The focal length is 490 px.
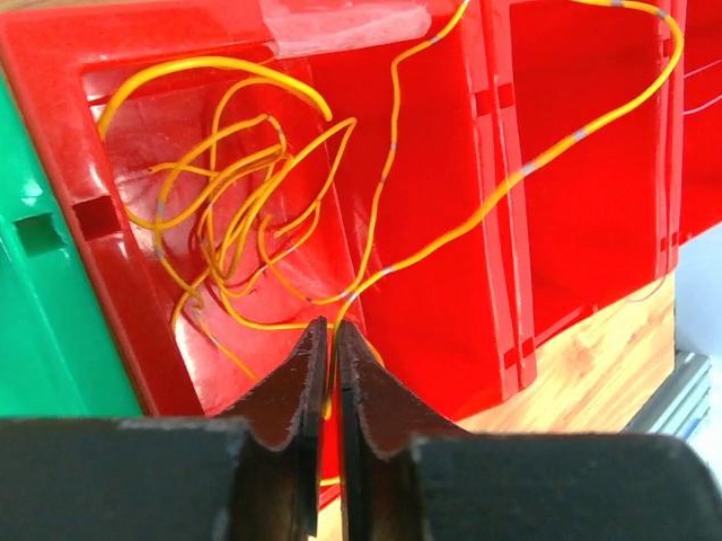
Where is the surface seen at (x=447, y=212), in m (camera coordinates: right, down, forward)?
(0.029, -0.019, 0.165)

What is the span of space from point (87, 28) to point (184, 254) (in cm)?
9.9

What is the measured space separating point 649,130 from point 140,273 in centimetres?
22.3

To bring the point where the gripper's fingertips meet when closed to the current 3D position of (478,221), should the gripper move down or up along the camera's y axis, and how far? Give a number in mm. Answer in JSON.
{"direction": "up", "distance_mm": 34}

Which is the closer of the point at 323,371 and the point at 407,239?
the point at 323,371

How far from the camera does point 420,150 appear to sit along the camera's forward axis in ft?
0.538

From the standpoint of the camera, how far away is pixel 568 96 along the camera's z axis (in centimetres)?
24.3

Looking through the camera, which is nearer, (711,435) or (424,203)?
(424,203)

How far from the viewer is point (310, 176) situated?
7.86 inches

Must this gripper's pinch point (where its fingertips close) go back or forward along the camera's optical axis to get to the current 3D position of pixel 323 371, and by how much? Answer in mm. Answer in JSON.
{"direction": "back", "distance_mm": 38}

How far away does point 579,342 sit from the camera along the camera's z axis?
373 millimetres

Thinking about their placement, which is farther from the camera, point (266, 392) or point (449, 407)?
point (449, 407)

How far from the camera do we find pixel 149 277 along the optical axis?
9.5 cm

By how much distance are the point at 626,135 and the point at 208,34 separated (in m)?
0.205

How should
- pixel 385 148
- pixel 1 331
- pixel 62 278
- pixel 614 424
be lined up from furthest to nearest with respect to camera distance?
pixel 614 424 → pixel 385 148 → pixel 1 331 → pixel 62 278

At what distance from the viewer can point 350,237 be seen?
0.697 ft

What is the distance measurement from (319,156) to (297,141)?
0.037 feet

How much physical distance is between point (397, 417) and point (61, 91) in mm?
79

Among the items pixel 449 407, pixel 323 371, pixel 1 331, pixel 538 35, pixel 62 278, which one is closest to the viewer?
pixel 62 278

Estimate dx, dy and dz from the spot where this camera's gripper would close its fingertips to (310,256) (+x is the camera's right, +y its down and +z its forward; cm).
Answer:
(-1.2, -2.5, 5.9)

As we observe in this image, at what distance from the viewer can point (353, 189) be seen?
0.197 meters

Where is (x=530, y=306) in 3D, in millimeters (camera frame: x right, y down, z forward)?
(60, 13, 177)

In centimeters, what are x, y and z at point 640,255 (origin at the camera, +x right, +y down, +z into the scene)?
(13.7, -0.7, 24.6)

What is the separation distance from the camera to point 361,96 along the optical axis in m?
0.173

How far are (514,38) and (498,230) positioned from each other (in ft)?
0.466

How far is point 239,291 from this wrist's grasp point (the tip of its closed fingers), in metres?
0.057

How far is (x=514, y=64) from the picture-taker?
0.842ft
